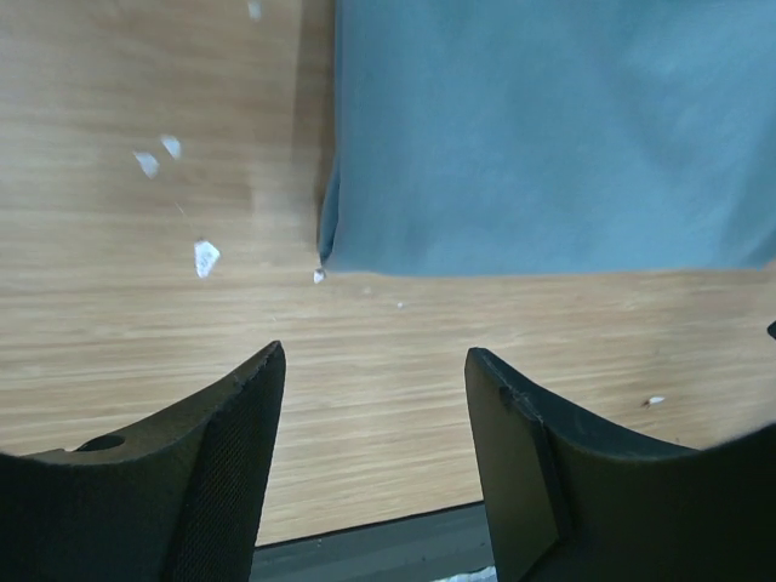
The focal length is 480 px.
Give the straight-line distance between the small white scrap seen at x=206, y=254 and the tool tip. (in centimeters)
8.3 cm
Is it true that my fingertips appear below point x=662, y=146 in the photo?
yes
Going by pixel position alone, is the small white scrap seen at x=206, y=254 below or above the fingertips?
above
